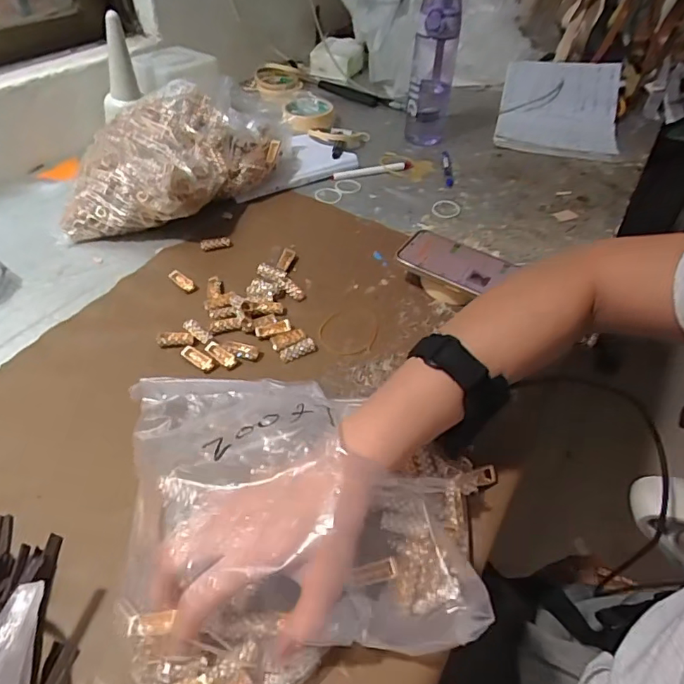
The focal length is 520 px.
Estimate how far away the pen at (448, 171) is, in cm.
82.7
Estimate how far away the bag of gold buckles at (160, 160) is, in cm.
69.3
